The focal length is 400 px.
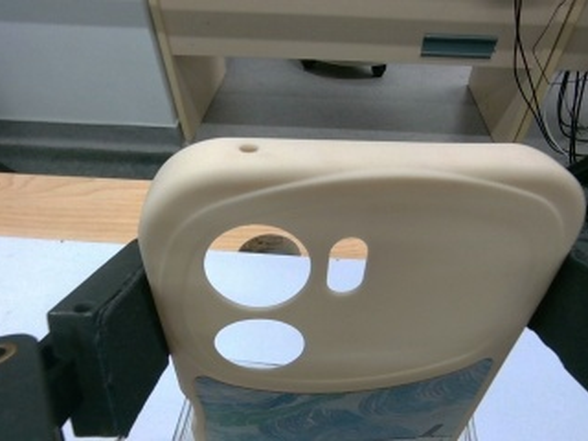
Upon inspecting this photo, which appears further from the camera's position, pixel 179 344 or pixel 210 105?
pixel 210 105

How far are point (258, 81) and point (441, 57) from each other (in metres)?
0.933

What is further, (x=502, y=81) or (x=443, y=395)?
(x=502, y=81)

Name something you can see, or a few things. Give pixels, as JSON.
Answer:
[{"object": "beige phone case", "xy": [362, 267]}]

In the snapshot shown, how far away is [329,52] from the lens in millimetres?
1221

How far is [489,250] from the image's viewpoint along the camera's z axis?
0.069 metres

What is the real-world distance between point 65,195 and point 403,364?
0.370m

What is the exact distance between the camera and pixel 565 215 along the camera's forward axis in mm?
67

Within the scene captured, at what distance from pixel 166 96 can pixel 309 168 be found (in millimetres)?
1440

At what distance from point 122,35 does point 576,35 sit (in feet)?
4.375

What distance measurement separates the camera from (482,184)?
0.063 meters

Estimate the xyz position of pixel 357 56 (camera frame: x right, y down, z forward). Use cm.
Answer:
(19.7, -50.8, 121.8)

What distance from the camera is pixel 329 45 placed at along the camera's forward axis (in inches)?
47.45

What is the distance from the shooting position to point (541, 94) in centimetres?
120.7

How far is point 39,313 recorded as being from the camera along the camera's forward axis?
257mm

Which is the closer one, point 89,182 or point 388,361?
point 388,361

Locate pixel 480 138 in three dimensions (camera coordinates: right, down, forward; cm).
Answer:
(72.4, -31.7, 149.9)

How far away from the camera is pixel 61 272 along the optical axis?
279mm
